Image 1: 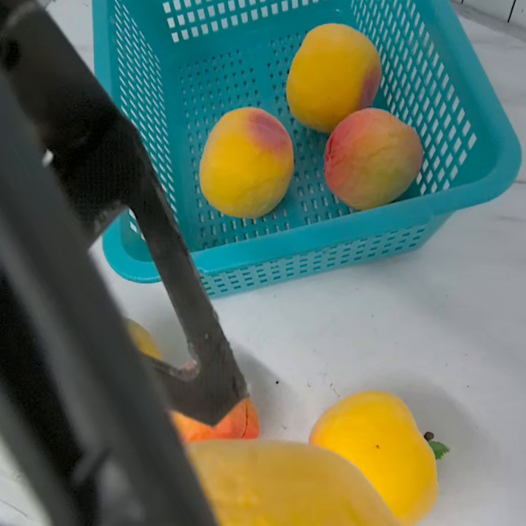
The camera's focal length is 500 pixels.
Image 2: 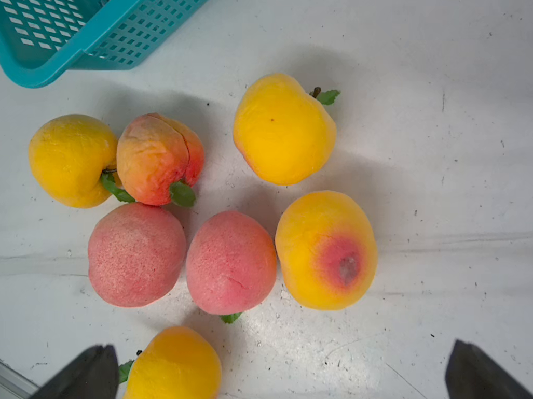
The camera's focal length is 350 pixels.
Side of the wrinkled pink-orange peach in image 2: left.
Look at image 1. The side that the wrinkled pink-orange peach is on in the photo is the right.
